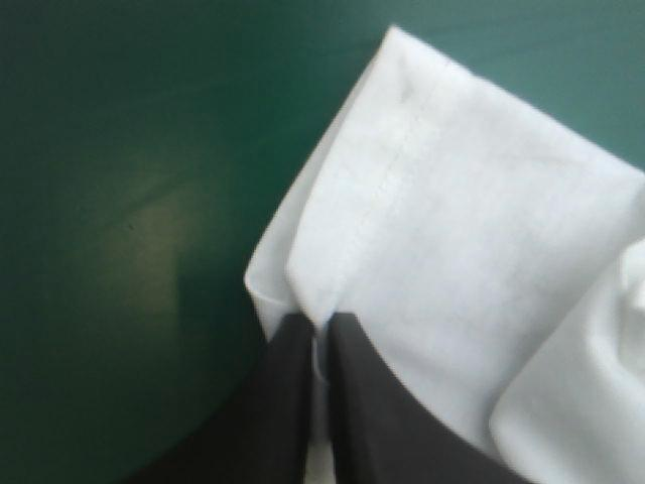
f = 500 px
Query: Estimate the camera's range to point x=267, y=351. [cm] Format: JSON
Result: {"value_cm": 9.6}
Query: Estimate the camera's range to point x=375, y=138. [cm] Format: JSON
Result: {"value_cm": 10.7}
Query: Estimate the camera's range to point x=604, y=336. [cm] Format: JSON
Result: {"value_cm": 11.0}
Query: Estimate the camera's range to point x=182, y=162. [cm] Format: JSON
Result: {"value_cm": 10.4}
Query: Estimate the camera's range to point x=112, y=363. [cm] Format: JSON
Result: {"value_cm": 11.6}
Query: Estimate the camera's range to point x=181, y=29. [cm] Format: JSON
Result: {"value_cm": 9.8}
